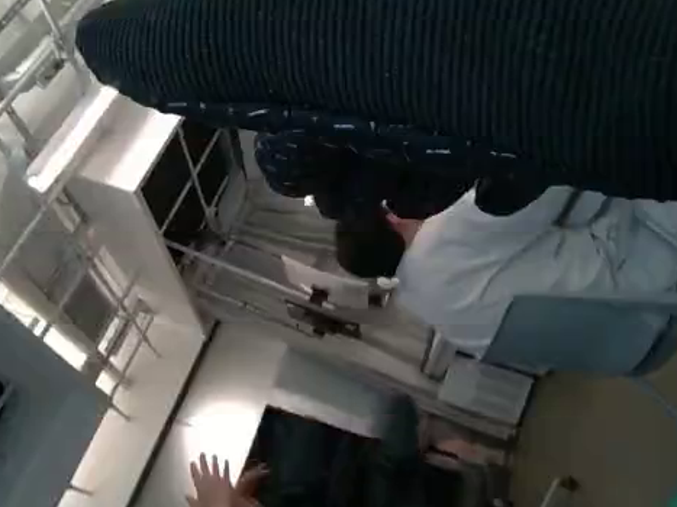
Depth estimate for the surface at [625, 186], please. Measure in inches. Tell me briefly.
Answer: The depth of the surface at [625, 186] is 2.7 inches.
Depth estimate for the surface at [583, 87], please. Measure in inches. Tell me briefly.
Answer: The depth of the surface at [583, 87] is 2.5 inches.
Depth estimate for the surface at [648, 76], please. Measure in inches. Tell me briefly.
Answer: The depth of the surface at [648, 76] is 2.4 inches.
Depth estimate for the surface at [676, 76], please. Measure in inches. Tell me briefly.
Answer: The depth of the surface at [676, 76] is 2.4 inches.
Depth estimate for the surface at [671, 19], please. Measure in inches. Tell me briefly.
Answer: The depth of the surface at [671, 19] is 2.3 inches.
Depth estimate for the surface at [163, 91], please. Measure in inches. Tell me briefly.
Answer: The depth of the surface at [163, 91] is 3.3 inches.
